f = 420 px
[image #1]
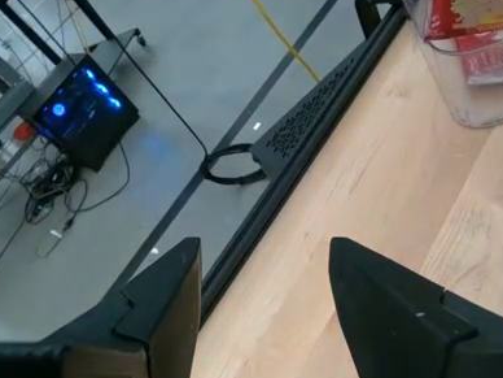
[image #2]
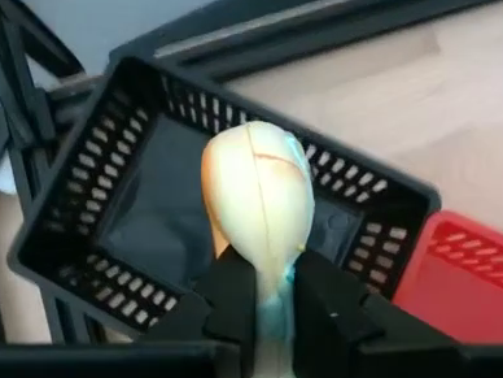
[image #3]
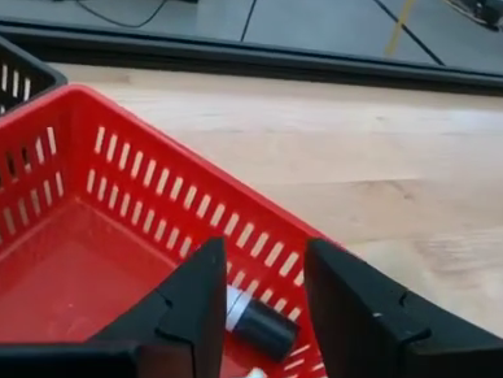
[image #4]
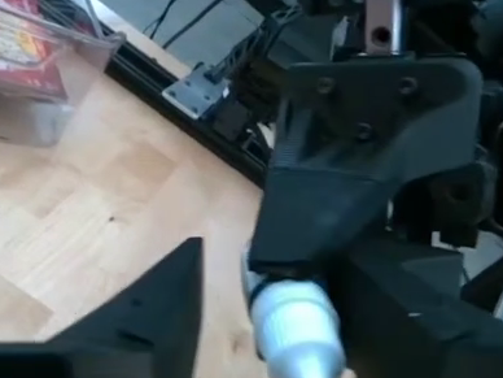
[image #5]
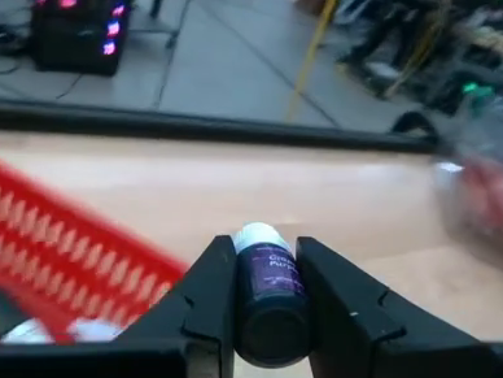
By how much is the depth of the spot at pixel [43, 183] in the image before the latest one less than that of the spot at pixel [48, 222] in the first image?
208 cm
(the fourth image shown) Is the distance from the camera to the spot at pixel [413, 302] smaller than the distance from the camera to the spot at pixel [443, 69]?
Yes
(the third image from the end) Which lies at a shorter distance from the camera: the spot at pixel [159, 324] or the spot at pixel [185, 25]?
The spot at pixel [159, 324]
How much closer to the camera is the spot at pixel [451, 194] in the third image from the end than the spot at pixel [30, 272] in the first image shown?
186 cm
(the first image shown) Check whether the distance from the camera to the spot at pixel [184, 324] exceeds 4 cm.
Yes
